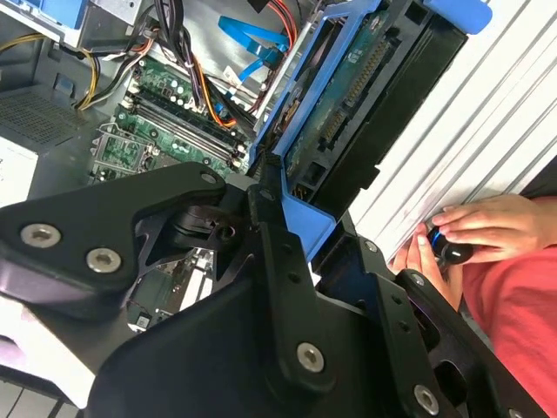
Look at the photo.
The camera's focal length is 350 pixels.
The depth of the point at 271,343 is 6.7 cm.
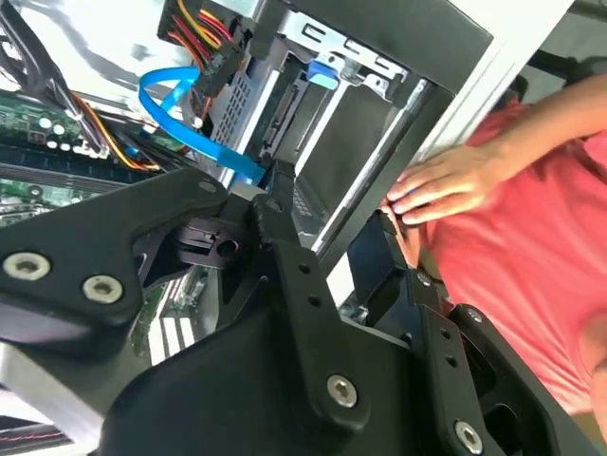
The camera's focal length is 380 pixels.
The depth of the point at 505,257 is 68.7 cm.
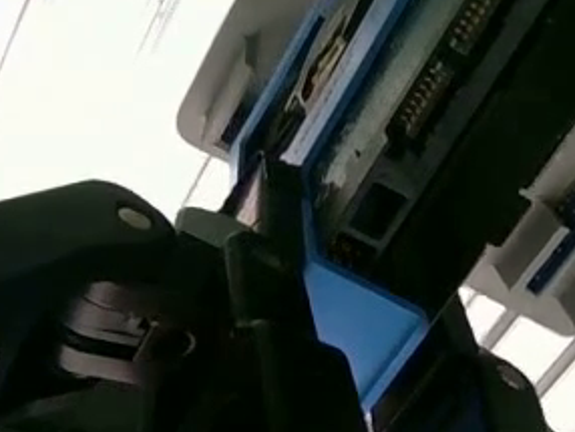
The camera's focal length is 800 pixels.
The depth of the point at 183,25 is 30.8 cm.
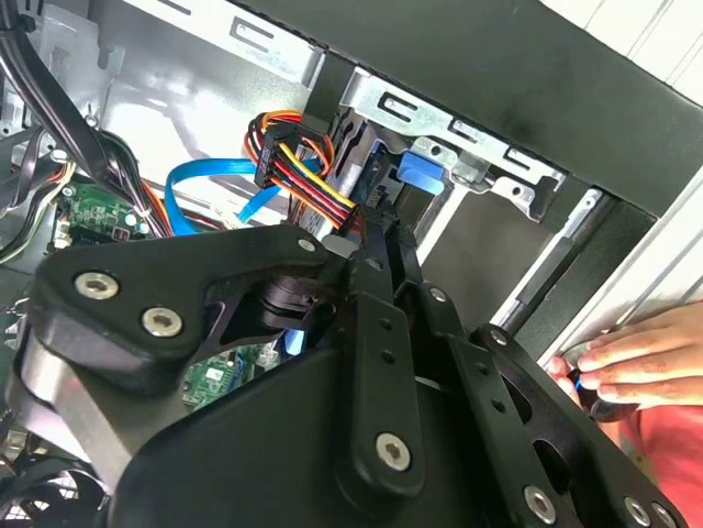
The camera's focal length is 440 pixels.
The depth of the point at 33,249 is 32.1 cm.
